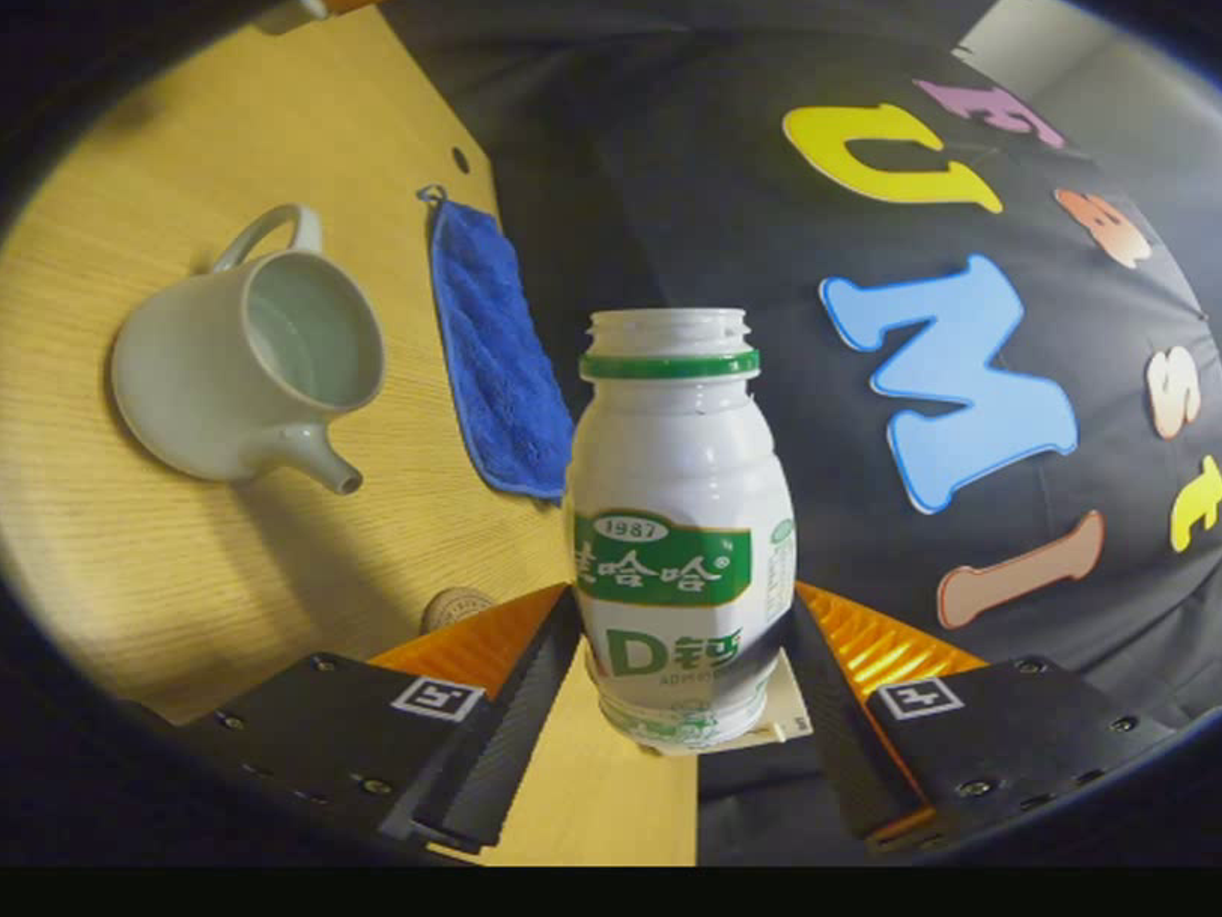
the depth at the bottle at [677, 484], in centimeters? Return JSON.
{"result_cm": 9.6}

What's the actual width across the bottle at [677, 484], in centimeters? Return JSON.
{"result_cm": 5.5}

